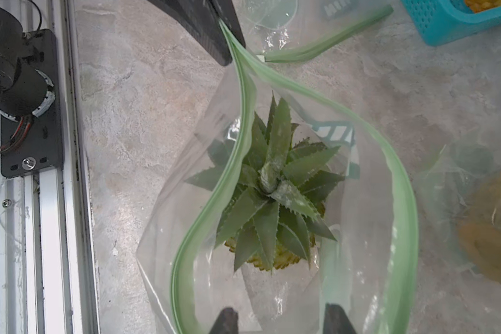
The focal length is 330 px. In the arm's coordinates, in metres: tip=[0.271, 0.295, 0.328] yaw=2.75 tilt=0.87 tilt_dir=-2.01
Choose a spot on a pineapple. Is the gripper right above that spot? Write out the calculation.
Pineapple: at (271, 189)
Going straight down, the gripper lands at: (264, 293)
Offset right in the picture ~ 0.000 m
Offset up in the picture ~ 0.058 m
Picture right, in the arm's axes = (cos(yaw), sin(yaw)) = (cos(2.75), sin(2.75)) = (-0.924, 0.382)
Picture up, in the arm's axes = (-sin(yaw), cos(yaw)) = (-0.382, -0.924)
Move = offset right * picture right + offset up * picture up = 0.000 * (-0.924, 0.382) + 0.058 * (-0.382, -0.924) = (-0.022, -0.054) m
Goal = tip + move = (0.271, 0.295) + (-0.022, -0.054) = (0.249, 0.241) m
Distance to move = sqrt((-0.022)**2 + (-0.054)**2) = 0.058 m
Lined up (within 0.02 m)? 0.058 >= 0.02, so no
